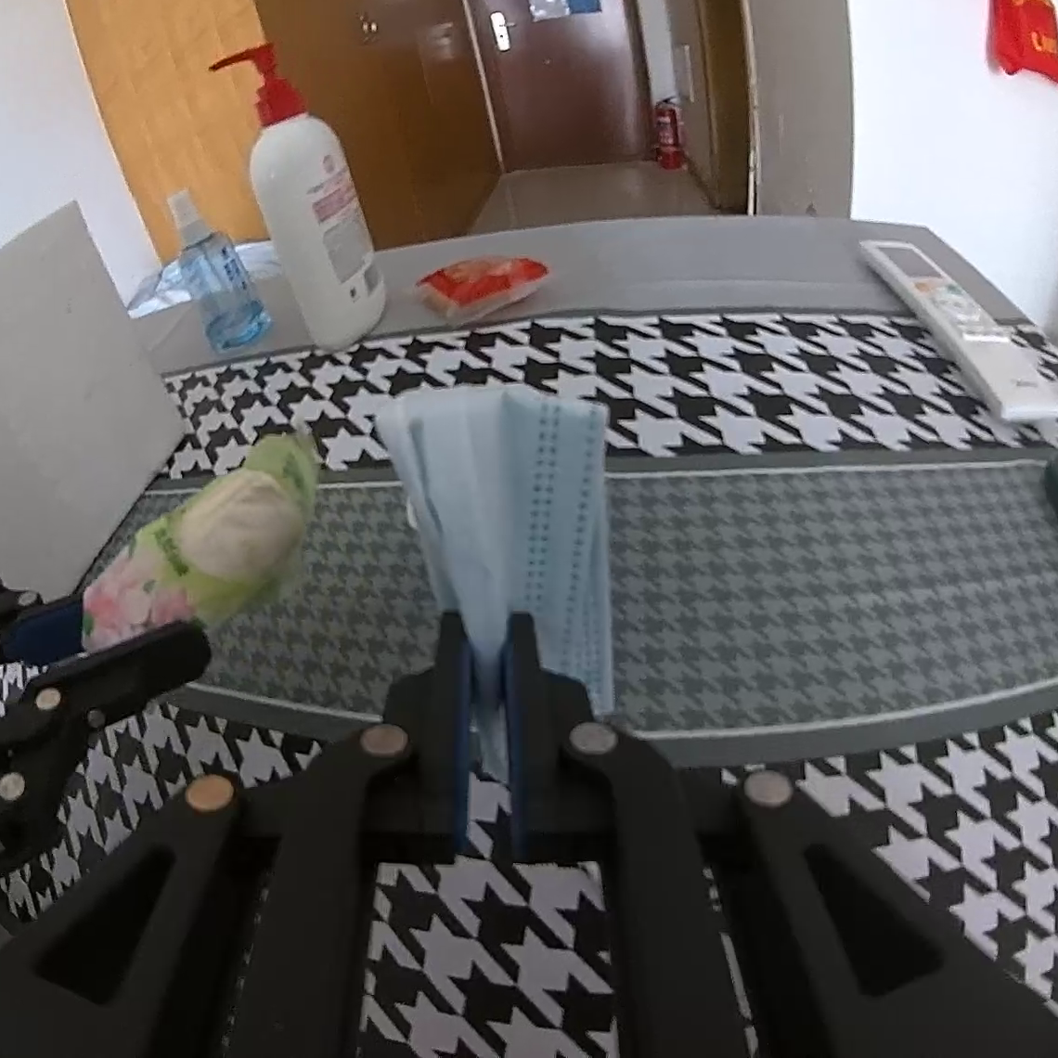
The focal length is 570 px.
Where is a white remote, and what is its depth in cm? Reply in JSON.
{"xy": [903, 272], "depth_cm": 26.4}
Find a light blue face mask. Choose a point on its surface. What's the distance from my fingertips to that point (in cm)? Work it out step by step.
Where the fingertips would meet: at (489, 640), depth ≈ 12.9 cm
Light blue face mask: at (501, 473), depth ≈ 11.1 cm
Ahead = object depth - fingertip depth = 11.1 - 12.9 = -1.8 cm
Right of the fingertips ≈ 0.2 cm
Down from the fingertips ≈ -3.8 cm
Total distance = √(ahead² + right² + down²) = √((-1.8)² + 0.2² + (-3.8)²) = 4.2 cm
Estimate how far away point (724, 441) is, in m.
0.220
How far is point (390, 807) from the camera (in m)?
0.069
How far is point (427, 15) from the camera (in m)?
2.006
